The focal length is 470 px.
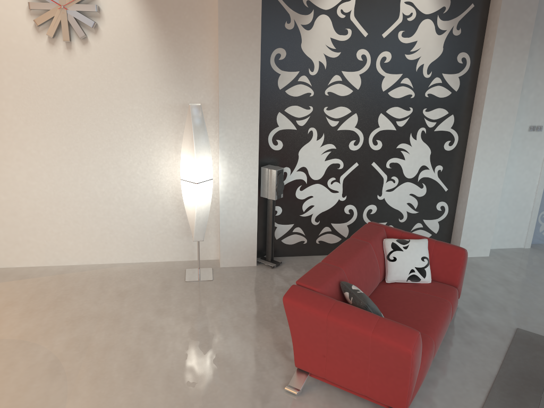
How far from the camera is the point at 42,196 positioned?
15.8 ft

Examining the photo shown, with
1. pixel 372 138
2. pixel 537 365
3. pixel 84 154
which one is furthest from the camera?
pixel 372 138

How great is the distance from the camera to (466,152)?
5.36 metres

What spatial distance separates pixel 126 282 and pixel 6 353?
1306mm

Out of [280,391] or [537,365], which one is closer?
[280,391]

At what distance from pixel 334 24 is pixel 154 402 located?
3.76 meters

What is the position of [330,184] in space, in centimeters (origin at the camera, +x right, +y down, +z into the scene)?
(65, -22, 525)

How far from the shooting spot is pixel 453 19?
15.9ft

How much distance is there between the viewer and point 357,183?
5296mm

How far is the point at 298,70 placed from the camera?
4.79 metres

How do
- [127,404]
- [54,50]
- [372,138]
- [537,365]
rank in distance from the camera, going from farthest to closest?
[372,138], [54,50], [537,365], [127,404]

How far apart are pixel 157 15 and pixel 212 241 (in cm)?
239

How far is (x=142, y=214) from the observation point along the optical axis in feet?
16.6

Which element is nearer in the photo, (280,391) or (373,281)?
(280,391)

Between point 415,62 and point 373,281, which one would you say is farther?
point 415,62

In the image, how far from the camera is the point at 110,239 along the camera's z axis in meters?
5.08

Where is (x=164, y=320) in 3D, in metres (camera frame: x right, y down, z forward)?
(-0.94, 1.03, 4.15)

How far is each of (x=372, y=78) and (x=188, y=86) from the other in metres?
1.91

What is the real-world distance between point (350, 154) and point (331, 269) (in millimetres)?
1946

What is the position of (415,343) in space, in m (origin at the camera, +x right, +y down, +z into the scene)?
(0.87, 0.85, 2.87)

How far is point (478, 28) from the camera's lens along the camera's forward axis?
4925 mm

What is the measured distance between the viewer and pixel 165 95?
4.68 metres

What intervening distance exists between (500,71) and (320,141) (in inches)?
78.3
